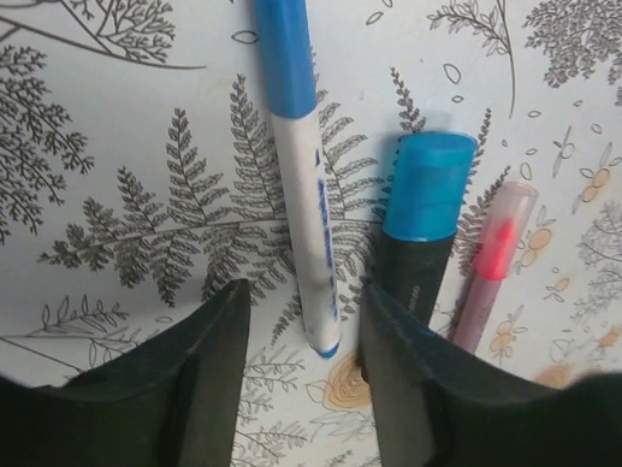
Quick one: depth of the pink pen seen at column 492, row 262? 189mm
Depth to the blue cap seen at column 286, row 54, please. 115mm
How far does the spot at column 472, row 100 lie from the point of view of this shot? 156mm
What depth does the camera see the spot at column 98, row 291 at? 135mm
Is the spot at column 474, row 90 at less than 60mm from the camera? Write 1 for yes and 0 for no. 0
What's the distance from my viewpoint to the spot at column 596, row 5? 157mm
What's the distance from my viewpoint to the spot at column 535, row 249? 212mm
